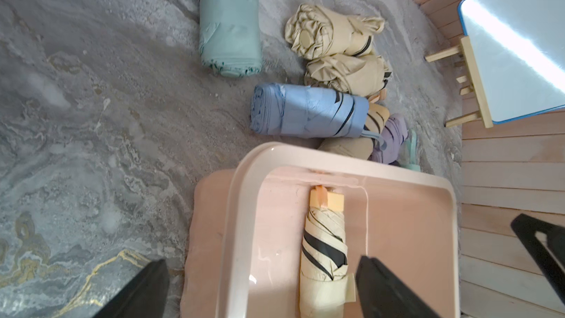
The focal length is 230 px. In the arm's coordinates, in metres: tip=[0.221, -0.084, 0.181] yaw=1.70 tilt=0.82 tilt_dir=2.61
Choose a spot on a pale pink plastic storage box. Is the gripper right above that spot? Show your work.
Pale pink plastic storage box: at (239, 301)
Spot straight below the gripper: (234, 250)
Error right in the picture ≈ 0.003 m
Error up in the picture ≈ -0.023 m
Picture right, in the arm's axes = (cos(yaw), sin(yaw)) = (cos(1.70), sin(1.70)) = (-0.129, 0.992)
Picture up, in the arm's axes = (-sin(yaw), cos(yaw)) = (-0.992, -0.129)
Move = error right × picture right + error up × picture up = 0.003 × (-0.129, 0.992) + (-0.023) × (-0.992, -0.129) = (0.022, 0.006) m
Goal = tip + move = (0.221, -0.084) + (0.022, 0.006) = (0.243, -0.078) m
Length of the move = √(0.022² + 0.006²) = 0.023 m
Lined up (within 0.02 m)? 0.023 ≥ 0.02, so no
